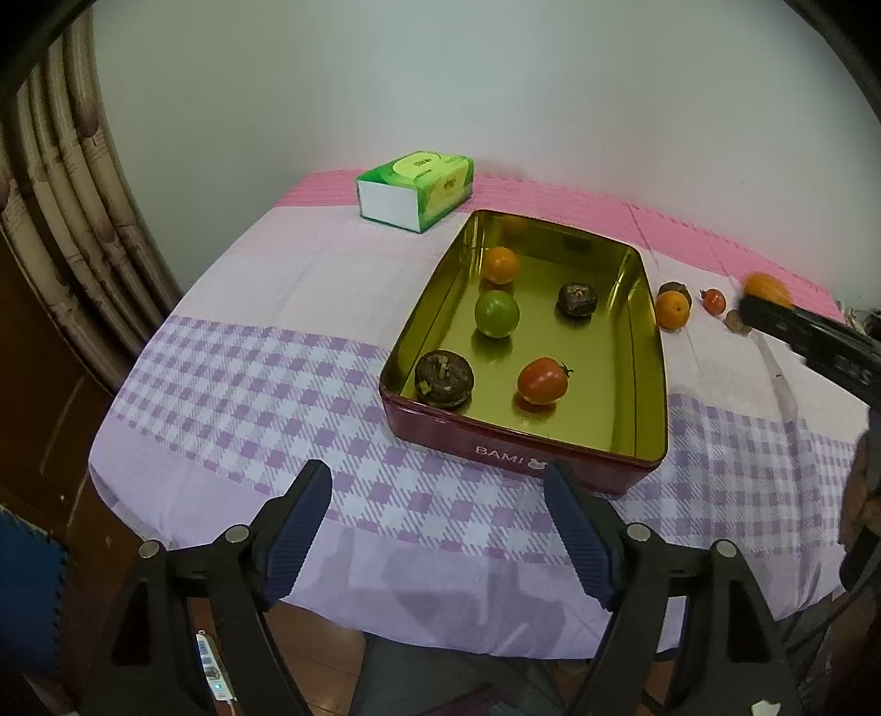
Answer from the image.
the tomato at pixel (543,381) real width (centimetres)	3.3
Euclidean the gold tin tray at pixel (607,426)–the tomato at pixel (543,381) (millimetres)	63
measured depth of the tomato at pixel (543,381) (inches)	8.5
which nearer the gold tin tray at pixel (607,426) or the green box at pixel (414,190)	gold tin tray
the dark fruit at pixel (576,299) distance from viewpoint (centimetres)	27.7
